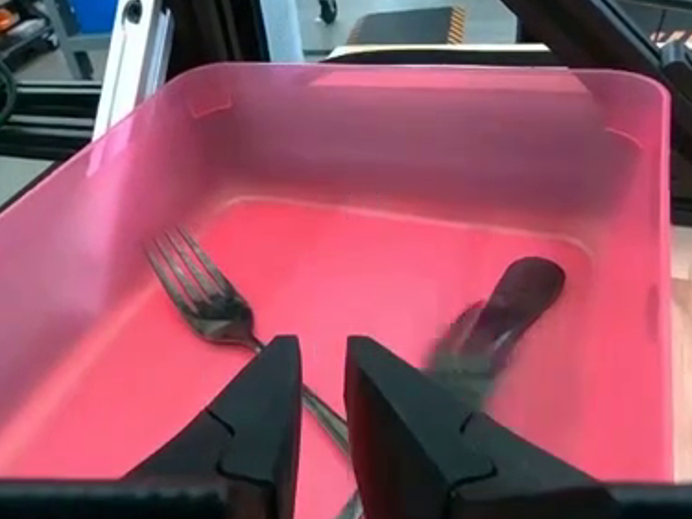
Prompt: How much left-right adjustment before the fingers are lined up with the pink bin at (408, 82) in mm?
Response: 47 millimetres to the right

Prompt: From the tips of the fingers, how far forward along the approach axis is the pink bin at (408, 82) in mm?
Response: approximately 141 millimetres

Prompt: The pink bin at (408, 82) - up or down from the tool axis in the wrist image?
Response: up

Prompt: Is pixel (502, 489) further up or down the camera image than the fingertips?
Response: down

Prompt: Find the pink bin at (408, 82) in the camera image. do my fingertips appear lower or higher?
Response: lower

